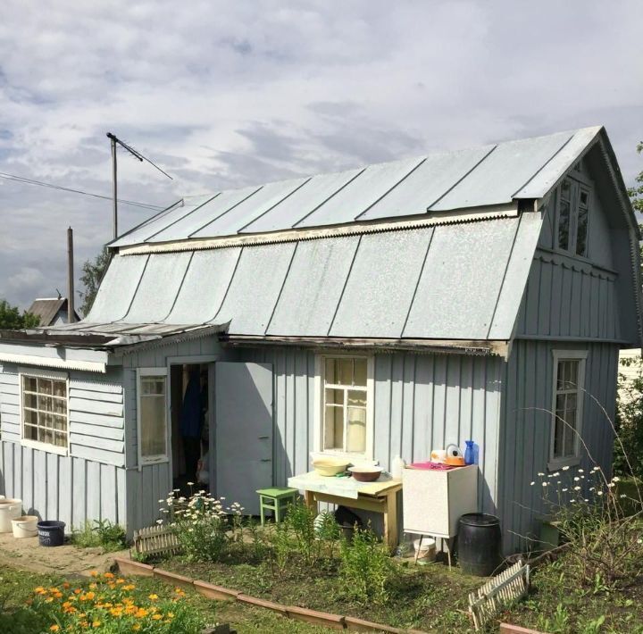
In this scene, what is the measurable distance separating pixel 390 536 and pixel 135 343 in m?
4.28

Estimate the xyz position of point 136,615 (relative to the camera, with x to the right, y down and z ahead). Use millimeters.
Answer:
(-1376, 2218, 5145)

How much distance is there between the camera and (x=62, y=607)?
18.2 feet

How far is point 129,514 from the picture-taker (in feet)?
31.2

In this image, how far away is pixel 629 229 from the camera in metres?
11.9

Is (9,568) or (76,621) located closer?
(76,621)

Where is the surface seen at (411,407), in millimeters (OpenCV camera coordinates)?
(1205, 1217, 9305)

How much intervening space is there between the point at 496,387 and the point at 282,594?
3.53 m

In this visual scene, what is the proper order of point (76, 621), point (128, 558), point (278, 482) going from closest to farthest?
1. point (76, 621)
2. point (128, 558)
3. point (278, 482)

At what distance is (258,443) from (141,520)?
205 centimetres

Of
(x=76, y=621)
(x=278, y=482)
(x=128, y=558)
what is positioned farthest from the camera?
(x=278, y=482)

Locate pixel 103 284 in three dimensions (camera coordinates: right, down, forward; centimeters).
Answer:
(-444, -66, 1409)

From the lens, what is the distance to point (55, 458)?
10.6 metres

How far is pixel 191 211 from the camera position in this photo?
14.6 metres

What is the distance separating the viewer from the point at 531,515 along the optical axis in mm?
9477

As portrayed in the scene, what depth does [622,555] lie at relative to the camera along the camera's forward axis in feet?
23.7

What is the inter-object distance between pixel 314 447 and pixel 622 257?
649 centimetres

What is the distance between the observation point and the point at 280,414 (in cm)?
1068

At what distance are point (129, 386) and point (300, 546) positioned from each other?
10.8ft

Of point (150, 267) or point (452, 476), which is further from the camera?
point (150, 267)

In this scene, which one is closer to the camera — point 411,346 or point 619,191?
point 411,346

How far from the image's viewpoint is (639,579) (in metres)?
7.50

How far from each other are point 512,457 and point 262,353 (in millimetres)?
4168
